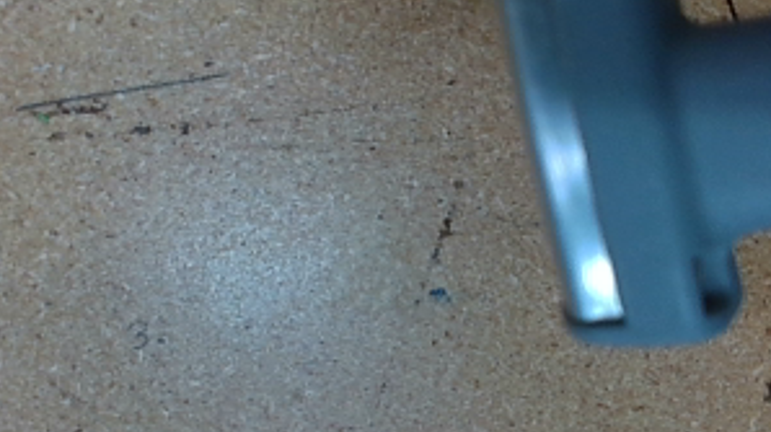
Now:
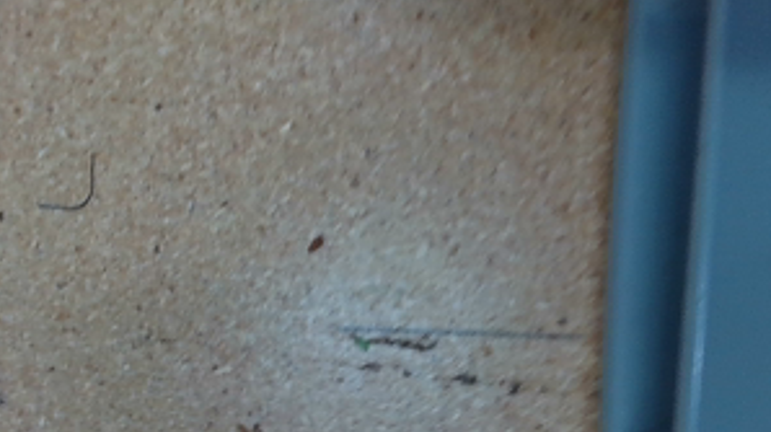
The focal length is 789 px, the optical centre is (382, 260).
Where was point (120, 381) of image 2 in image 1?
out of view
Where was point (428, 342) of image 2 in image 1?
[100, 105]
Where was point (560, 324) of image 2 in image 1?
[207, 66]
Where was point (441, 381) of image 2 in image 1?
[121, 136]
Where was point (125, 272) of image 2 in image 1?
out of view
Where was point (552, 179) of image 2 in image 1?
out of view
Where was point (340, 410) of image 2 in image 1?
[40, 179]
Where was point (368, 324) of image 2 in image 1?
[43, 100]
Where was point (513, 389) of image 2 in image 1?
[184, 130]
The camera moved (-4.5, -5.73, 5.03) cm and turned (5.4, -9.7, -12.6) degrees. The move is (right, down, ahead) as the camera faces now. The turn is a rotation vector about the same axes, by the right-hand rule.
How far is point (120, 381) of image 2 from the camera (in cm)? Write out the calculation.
In image 1: out of view, so can't triangulate
Estimated depth ≈ 20.9 cm
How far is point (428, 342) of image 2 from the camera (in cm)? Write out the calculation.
In image 1: (100, 105)
Lens distortion: small
Corrected for the turn = (100, 105) rotated by (-5.4, 9.7, 12.6) degrees = (275, 145)
Parallax in y = 145 − 342 = -197 px
Pixels from centre = 145 − 260 = -115 px
Depth = (focal length × move down − pixels from centre × move ahead) ÷ parallax = (789 × (-5.73) − (-115) × 5.03) ÷ (-197) = (-4520.97 − (-578.45)) ÷ (-197) = -3942.52 ÷ (-197) = 20.0 cm
